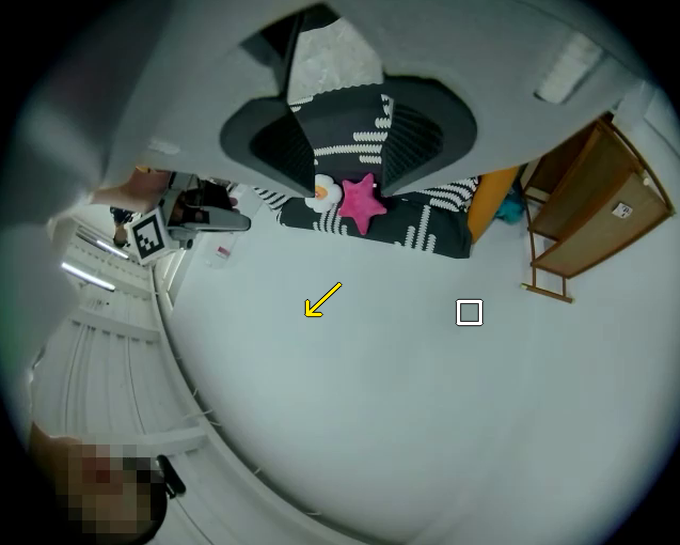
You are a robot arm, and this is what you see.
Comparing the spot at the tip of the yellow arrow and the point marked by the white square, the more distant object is the spot at the tip of the yellow arrow.
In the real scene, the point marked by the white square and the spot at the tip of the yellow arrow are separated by 39.6 inches, point to point.
